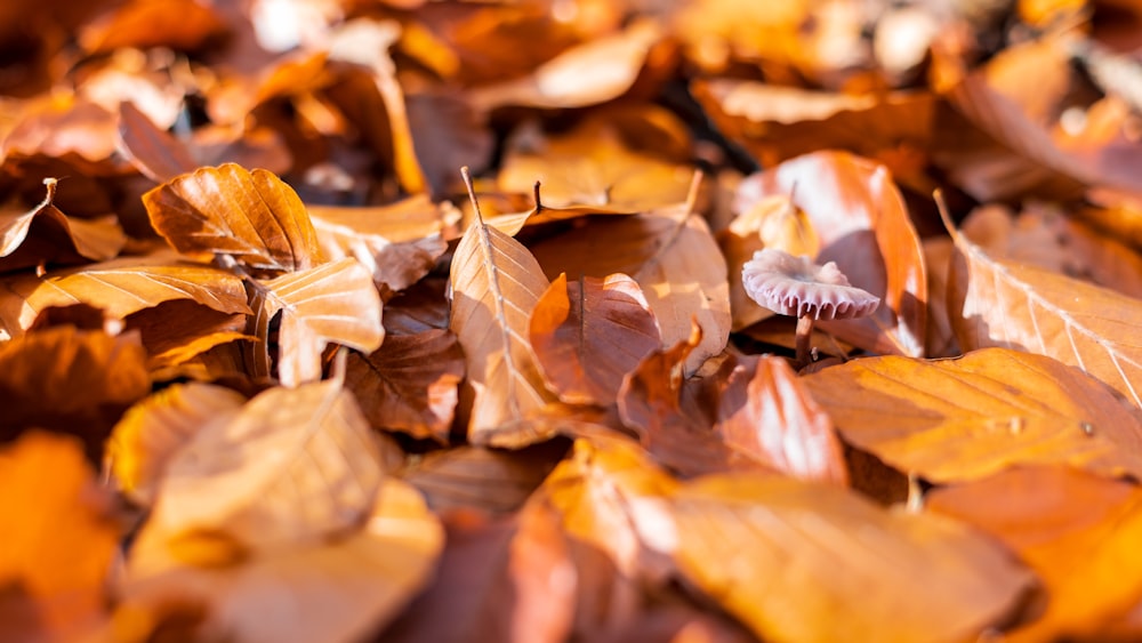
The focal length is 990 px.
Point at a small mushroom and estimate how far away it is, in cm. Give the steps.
Pixel: (804, 292)
Edges: (741, 268), (868, 314)
Apparent size = sqrt((868 - 741)^2 + (314 - 268)^2) = 135 px
Real size ≈ 3.2 cm
Distance = focal length * real size / apparent size = 990 * 3.2 / 135 = 23.5 cm
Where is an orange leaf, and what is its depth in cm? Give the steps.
Pixel: (499, 335)
Edges: (483, 223), (511, 444)
Apparent size = sqrt((511 - 483)^2 + (444 - 223)^2) = 223 px
Real size ≈ 5.1 cm
Distance = focal length * real size / apparent size = 990 * 5.1 / 223 = 22.6 cm
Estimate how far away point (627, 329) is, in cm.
23.4
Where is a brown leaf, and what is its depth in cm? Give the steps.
Pixel: (273, 474)
Edges: (147, 522), (371, 437)
Apparent size = sqrt((371 - 147)^2 + (522 - 437)^2) = 240 px
Real size ≈ 4.4 cm
Distance = focal length * real size / apparent size = 990 * 4.4 / 240 = 18.1 cm
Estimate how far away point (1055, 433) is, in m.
0.21
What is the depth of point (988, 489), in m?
0.19
